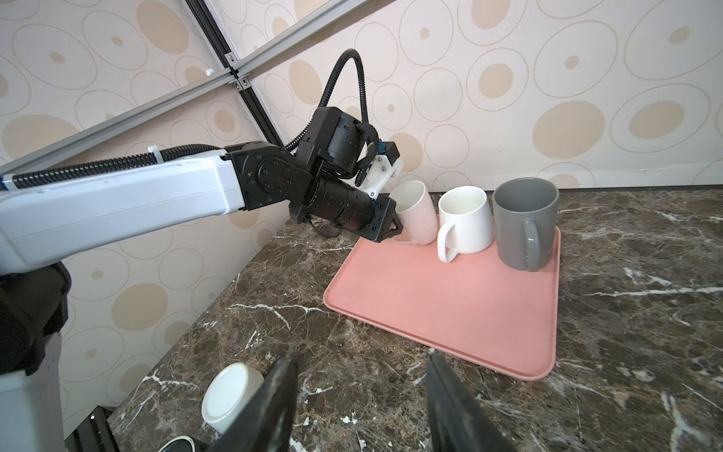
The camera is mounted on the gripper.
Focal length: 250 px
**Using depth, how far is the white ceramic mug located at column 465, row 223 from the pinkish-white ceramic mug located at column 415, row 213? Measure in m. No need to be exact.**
~0.09 m

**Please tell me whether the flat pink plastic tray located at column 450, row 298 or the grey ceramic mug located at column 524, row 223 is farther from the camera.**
The flat pink plastic tray

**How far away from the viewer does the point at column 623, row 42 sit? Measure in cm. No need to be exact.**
~37 cm

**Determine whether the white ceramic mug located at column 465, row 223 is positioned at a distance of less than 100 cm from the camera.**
Yes

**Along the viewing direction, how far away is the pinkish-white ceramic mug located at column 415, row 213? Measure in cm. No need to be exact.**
~47 cm

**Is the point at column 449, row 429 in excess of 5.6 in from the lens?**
No

